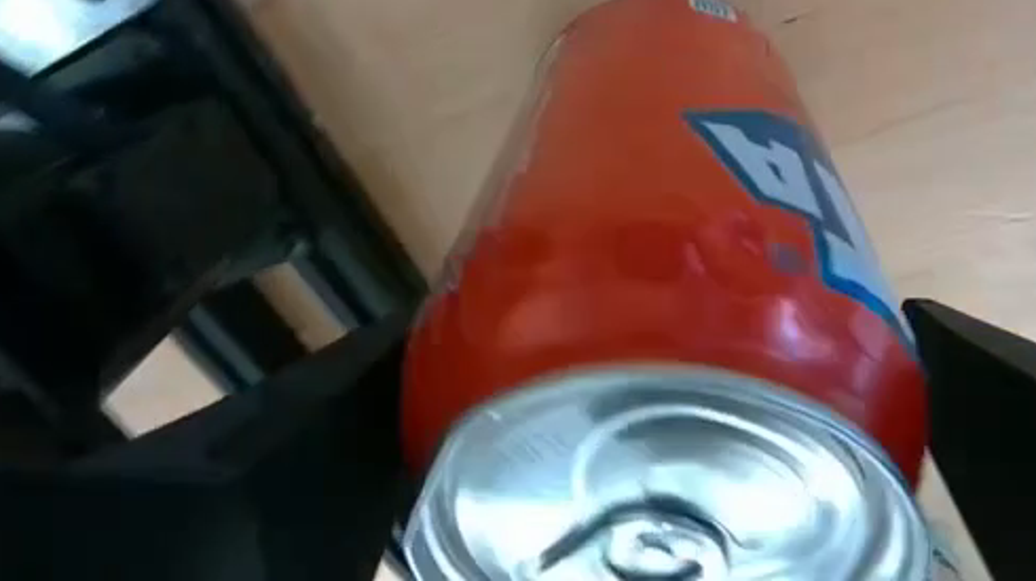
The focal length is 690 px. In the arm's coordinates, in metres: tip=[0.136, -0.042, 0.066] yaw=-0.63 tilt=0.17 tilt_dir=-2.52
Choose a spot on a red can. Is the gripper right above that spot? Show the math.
Red can: at (671, 277)
Spot straight below the gripper: (663, 327)
Offset right in the picture ~ -0.001 m
Offset up in the picture ~ 0.030 m
Picture right, in the arm's axes = (cos(yaw), sin(yaw)) = (cos(-0.63), sin(-0.63)) = (0.808, -0.589)
Picture up, in the arm's axes = (-sin(yaw), cos(yaw)) = (0.589, 0.808)
Move = offset right * picture right + offset up * picture up = -0.001 * (0.808, -0.589) + 0.030 * (0.589, 0.808) = (0.017, 0.025) m
Goal = tip + move = (0.136, -0.042) + (0.017, 0.025) = (0.153, -0.017) m
Distance to move = sqrt(0.017**2 + 0.025**2) = 0.030 m
Lined up (within 0.02 m)? 0.030 >= 0.02, so no
